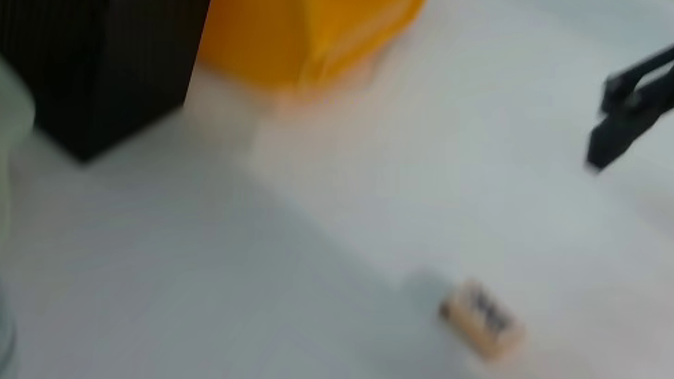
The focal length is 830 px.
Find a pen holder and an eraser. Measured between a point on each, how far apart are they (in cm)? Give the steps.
Pen holder: at (107, 10), depth ~ 33.2 cm
Eraser: at (480, 322), depth ~ 35.4 cm
Difference across the image ~ 20.1 cm
Depth difference = 35.4 - 33.2 = 2.2 cm
Distance = sqrt(difference across the image**2 + depth difference**2) = sqrt(20.1**2 + 2.2**2) = 20.2 cm
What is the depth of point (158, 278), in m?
0.340
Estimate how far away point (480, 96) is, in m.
0.486
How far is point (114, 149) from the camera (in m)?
0.385
